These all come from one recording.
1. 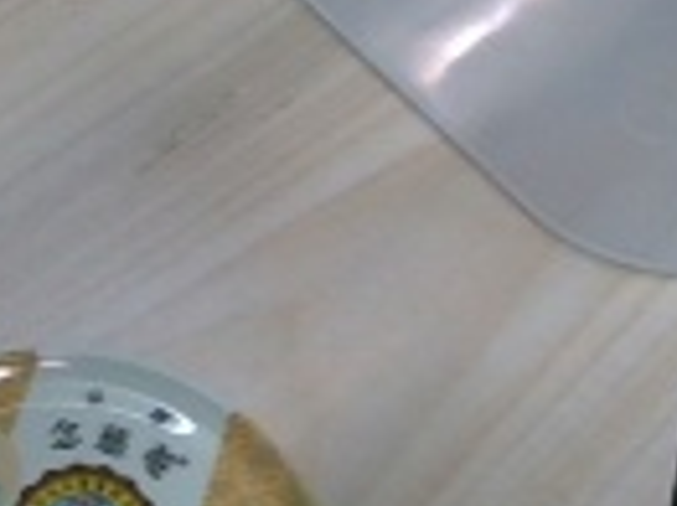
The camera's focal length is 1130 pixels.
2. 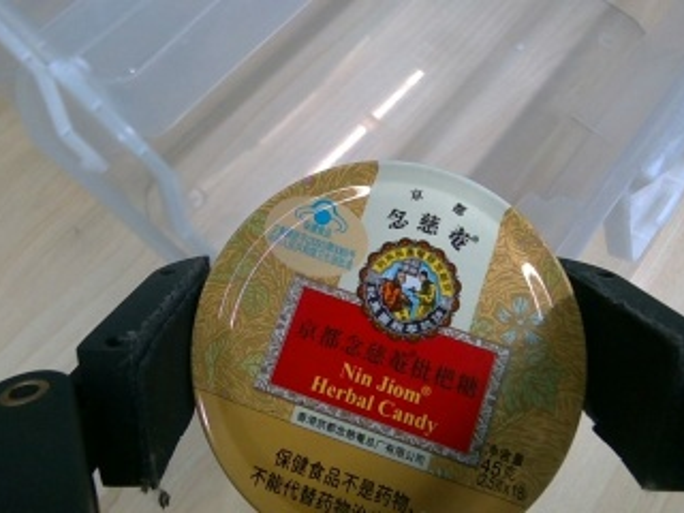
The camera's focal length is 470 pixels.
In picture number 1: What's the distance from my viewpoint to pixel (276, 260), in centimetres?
Maybe 17.2 centimetres.
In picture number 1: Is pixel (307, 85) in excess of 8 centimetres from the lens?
yes
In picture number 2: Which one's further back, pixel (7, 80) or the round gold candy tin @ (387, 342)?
I'd go with pixel (7, 80).
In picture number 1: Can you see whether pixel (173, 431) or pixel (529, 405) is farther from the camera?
My answer is pixel (529, 405).
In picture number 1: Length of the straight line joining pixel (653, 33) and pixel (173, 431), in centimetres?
The distance is about 11.4 centimetres.
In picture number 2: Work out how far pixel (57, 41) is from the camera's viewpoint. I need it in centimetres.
It's 27.8 centimetres away.
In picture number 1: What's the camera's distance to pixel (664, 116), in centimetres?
Roughly 19.4 centimetres from the viewpoint.
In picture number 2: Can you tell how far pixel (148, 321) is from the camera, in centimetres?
Depth: 7.1 centimetres.
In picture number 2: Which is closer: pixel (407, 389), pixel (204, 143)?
That would be pixel (407, 389).
